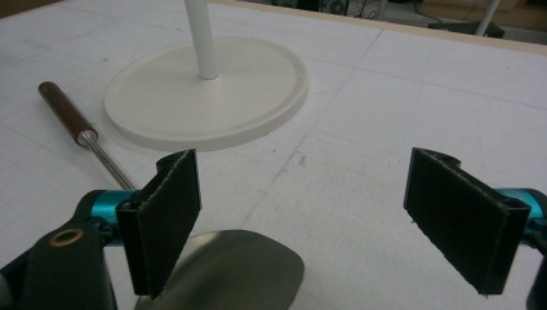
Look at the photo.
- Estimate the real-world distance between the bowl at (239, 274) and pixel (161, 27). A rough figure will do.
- approx 41cm
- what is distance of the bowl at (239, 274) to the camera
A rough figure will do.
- Looks like 15cm.
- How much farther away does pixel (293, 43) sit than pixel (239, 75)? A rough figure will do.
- Just about 8cm.
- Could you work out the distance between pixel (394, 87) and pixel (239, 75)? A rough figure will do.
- Estimated: 16cm.
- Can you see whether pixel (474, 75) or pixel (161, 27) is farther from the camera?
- Pixel (161, 27), by depth.
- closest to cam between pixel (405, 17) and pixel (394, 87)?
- The closer one is pixel (394, 87).
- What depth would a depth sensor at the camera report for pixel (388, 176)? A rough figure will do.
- Maybe 20cm.
